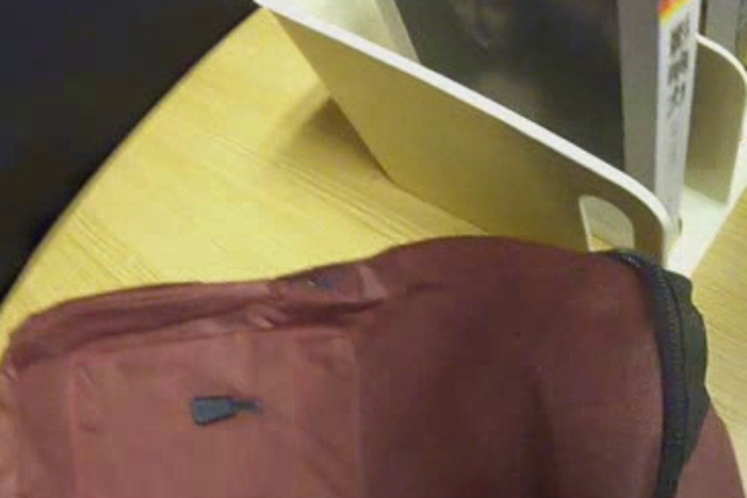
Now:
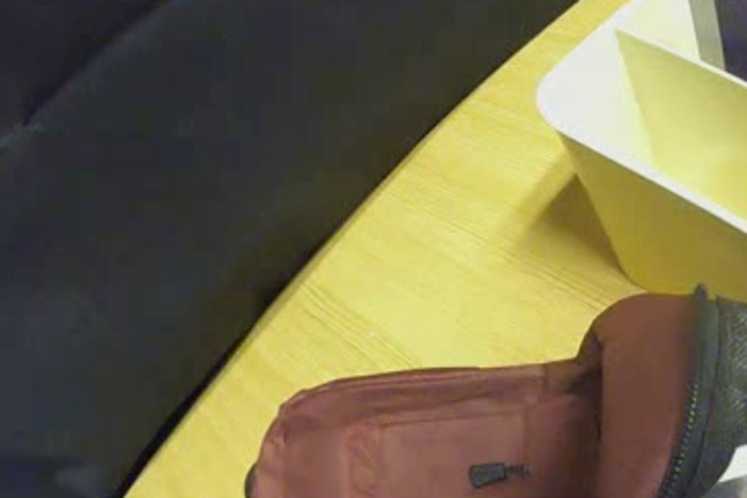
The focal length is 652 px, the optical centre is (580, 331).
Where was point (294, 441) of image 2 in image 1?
[25, 373]
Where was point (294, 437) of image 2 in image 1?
[24, 368]
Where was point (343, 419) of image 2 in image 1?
[68, 346]
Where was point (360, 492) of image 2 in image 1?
[85, 429]
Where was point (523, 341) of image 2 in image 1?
[274, 258]
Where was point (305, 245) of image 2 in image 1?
[72, 171]
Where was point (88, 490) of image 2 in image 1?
out of view
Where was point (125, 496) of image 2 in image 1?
out of view
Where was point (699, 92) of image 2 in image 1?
out of view
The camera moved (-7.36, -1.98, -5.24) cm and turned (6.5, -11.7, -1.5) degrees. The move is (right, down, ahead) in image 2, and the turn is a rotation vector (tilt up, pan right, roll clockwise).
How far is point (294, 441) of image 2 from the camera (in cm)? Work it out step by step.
In image 1: (25, 373)
Lens distortion: too large to triangulate
Estimated depth ~ 35.6 cm
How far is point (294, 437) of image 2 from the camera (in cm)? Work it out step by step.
In image 1: (24, 368)
Lens distortion: too large to triangulate
Estimated depth ~ 35.7 cm
